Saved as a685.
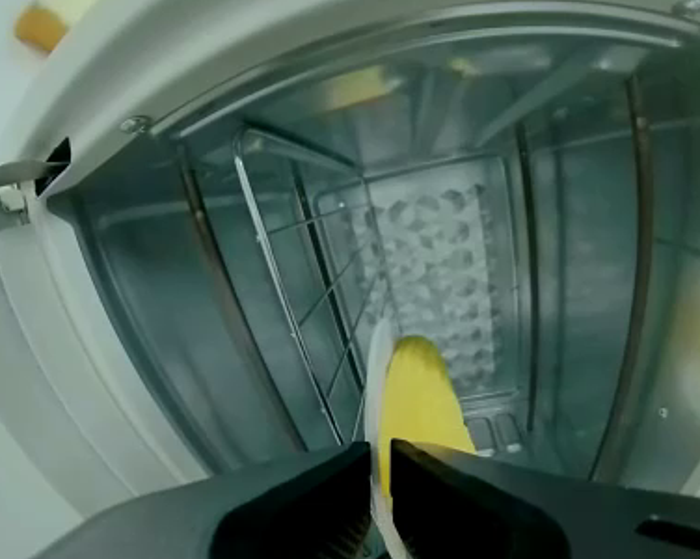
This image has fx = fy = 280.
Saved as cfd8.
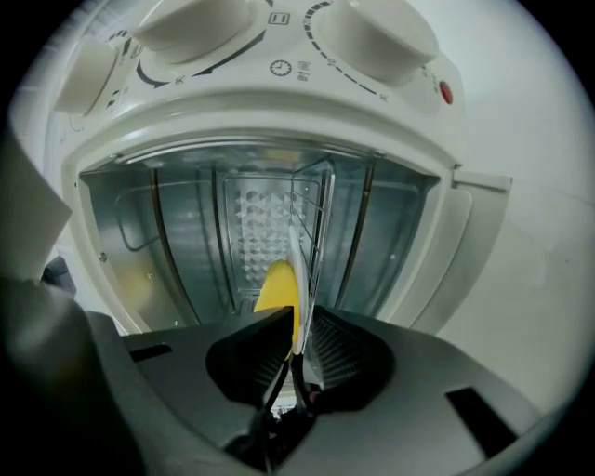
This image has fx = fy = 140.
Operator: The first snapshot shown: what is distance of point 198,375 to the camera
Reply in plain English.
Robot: 4.6 inches or so.
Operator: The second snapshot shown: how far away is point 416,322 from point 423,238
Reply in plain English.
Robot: It's about 3.2 inches.
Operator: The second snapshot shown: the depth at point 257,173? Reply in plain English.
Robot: I'd estimate 9.4 inches.
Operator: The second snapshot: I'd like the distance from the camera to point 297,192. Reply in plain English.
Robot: Approximately 10.6 inches.
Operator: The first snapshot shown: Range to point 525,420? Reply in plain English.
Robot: Looks like 10.4 inches.
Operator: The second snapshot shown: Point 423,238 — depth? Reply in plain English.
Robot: It's roughly 3.0 inches from the lens.
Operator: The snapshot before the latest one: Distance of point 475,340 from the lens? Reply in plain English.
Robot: Estimated at 11.7 inches.
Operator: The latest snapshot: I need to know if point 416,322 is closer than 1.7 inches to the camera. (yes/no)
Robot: no
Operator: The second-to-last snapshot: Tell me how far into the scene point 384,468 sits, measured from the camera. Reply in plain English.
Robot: It's about 3.8 inches away.
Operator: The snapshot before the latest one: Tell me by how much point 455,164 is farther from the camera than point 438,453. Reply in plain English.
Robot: Close to 6.6 inches.
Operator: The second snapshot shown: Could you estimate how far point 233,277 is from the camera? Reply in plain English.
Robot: 12.9 inches from the camera.
